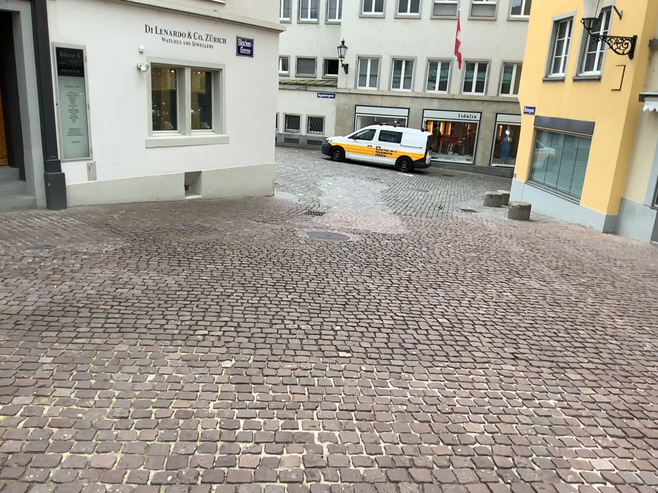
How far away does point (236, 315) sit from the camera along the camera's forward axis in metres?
4.51

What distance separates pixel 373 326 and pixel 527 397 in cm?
145

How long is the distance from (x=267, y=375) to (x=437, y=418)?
3.54 feet

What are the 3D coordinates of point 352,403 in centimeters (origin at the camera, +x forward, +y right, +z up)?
(317, 17, -91)

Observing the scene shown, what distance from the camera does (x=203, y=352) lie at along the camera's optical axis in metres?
3.73

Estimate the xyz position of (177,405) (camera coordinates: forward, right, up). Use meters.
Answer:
(2.98, -0.80, -0.87)

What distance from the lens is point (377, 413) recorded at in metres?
3.08

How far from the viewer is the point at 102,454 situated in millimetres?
2492

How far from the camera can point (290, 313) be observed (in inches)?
185

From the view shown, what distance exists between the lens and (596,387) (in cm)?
373

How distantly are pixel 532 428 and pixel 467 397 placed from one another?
1.40ft

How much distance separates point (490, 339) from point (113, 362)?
2.94 metres

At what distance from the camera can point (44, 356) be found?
11.3 ft

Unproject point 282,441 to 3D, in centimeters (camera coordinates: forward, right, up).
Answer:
(271, -20, -97)

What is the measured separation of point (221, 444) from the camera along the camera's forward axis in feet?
8.70

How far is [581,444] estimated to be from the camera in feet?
9.65

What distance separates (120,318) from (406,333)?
7.41ft
